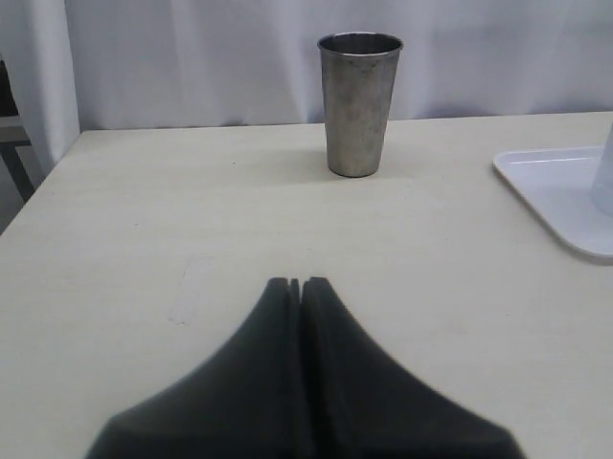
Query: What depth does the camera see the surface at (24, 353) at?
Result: From the viewpoint of this photo, the surface at (24, 353) is 33.5 centimetres away.
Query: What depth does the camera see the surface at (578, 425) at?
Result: From the viewpoint of this photo, the surface at (578, 425) is 28.4 centimetres away.
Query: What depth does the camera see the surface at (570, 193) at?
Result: From the viewpoint of this photo, the surface at (570, 193) is 50.6 centimetres away.
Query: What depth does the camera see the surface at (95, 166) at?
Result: From the viewpoint of this photo, the surface at (95, 166) is 57.2 centimetres away.
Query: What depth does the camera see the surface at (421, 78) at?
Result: From the viewpoint of this photo, the surface at (421, 78) is 66.5 centimetres away.
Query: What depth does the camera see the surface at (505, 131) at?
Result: From the viewpoint of this photo, the surface at (505, 131) is 64.7 centimetres away.
